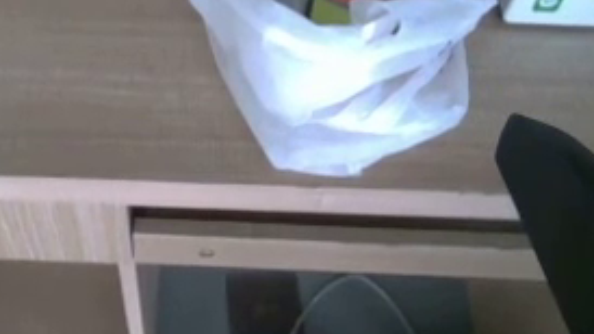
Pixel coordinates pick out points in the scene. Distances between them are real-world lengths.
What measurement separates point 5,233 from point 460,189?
0.995ft

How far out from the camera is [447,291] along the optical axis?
3.887 feet

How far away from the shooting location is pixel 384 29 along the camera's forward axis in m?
0.37

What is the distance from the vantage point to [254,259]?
1.764ft

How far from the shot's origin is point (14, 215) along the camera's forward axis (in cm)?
46.1

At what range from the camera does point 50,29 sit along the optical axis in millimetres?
464

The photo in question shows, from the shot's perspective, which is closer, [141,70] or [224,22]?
[224,22]

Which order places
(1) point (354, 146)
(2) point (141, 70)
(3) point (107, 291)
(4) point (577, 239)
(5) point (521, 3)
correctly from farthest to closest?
(3) point (107, 291), (5) point (521, 3), (2) point (141, 70), (1) point (354, 146), (4) point (577, 239)

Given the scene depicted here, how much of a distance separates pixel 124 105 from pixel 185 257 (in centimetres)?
14.2

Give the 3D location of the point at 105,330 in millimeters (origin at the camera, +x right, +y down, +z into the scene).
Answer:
(-257, 221, 928)

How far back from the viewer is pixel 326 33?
13.94 inches

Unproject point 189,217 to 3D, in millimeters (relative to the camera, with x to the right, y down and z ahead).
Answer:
(-76, 36, 497)

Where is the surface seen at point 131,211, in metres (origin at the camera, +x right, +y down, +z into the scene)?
(-0.114, 0.031, 0.477)

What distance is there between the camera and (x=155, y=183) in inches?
16.11

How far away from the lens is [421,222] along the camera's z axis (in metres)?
0.53

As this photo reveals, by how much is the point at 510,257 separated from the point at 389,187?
154 mm

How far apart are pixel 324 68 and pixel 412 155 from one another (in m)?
0.12

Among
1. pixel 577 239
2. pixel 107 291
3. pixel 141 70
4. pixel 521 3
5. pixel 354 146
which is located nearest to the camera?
pixel 577 239

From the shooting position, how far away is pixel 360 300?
3.738 feet

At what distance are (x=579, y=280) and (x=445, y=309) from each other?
1.07 meters

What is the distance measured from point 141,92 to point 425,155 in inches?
7.06

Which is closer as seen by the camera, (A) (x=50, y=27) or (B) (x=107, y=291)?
(A) (x=50, y=27)
